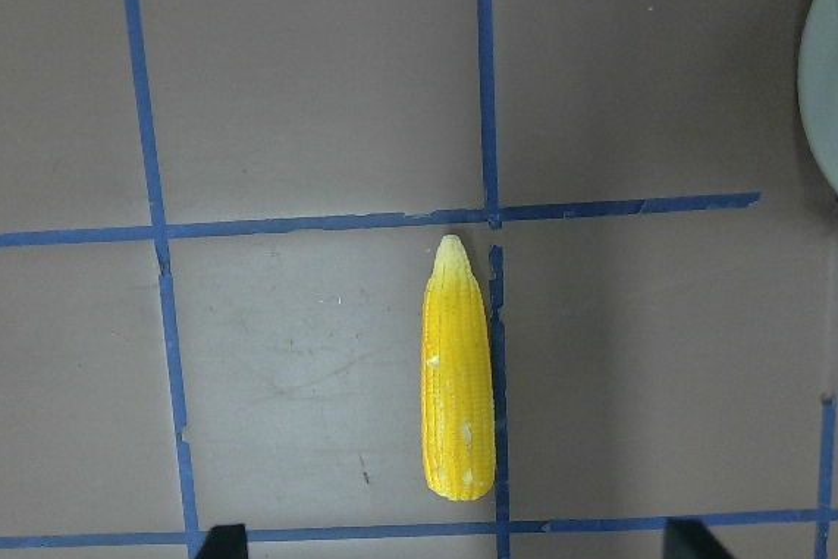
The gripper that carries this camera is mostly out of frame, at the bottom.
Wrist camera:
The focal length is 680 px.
- Is the corn at (457,395) less than 41 cm away from the gripper tips or not?
- yes
